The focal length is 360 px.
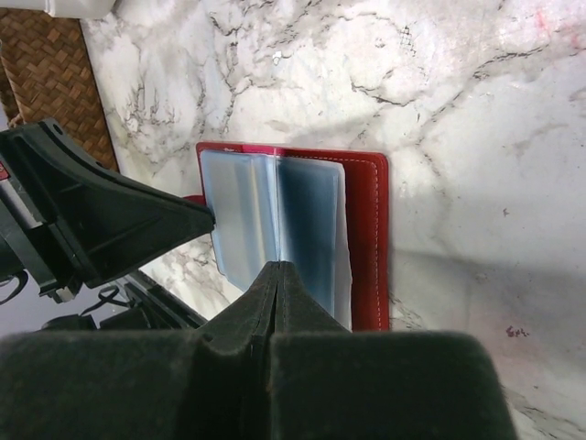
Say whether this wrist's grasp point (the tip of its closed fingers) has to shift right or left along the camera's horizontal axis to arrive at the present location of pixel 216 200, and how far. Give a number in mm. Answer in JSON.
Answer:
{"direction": "left", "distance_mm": 48}

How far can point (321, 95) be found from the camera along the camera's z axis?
16.2cm

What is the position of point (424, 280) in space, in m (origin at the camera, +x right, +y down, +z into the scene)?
(0.054, 0.024, 0.149)

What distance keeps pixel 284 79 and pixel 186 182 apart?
0.505 feet

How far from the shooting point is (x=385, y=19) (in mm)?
129

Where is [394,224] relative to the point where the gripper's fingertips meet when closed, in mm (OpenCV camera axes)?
(48, -19, 3)

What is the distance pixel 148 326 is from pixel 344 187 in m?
0.423

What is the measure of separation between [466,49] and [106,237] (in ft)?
0.709

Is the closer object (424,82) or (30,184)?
(424,82)

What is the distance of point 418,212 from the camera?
142 millimetres

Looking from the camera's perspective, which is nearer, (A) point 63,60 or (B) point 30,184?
(B) point 30,184

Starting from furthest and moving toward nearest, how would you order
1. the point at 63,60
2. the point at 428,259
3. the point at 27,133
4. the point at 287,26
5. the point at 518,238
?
the point at 63,60 → the point at 27,133 → the point at 287,26 → the point at 428,259 → the point at 518,238

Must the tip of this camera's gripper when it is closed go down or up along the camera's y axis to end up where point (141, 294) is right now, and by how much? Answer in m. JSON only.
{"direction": "down", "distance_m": 0.082}

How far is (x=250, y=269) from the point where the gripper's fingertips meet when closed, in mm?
88

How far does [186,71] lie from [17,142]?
11.1 cm

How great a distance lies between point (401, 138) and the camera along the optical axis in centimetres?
13.8

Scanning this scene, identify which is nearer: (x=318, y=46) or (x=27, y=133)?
(x=318, y=46)

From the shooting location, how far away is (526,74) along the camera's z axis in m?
0.102

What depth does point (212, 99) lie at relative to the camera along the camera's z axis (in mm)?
231

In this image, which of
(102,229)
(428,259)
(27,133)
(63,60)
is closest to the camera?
(428,259)

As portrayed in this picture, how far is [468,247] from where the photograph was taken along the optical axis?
13.1cm

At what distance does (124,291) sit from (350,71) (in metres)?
0.516

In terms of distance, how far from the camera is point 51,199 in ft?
0.659

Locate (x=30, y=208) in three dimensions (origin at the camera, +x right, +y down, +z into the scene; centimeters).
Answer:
(-14.2, -0.7, 19.1)

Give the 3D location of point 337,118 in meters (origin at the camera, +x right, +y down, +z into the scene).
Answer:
(0.019, -0.046, 0.159)

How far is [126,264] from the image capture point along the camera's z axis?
9.20 inches

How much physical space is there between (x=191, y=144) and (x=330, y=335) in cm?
26.1
